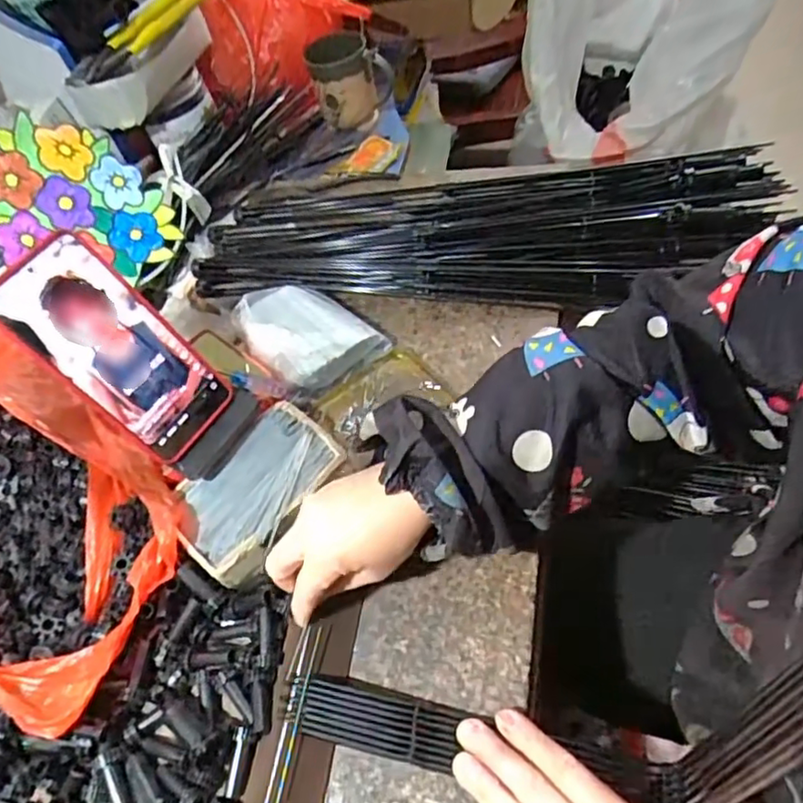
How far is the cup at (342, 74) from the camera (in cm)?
83.1
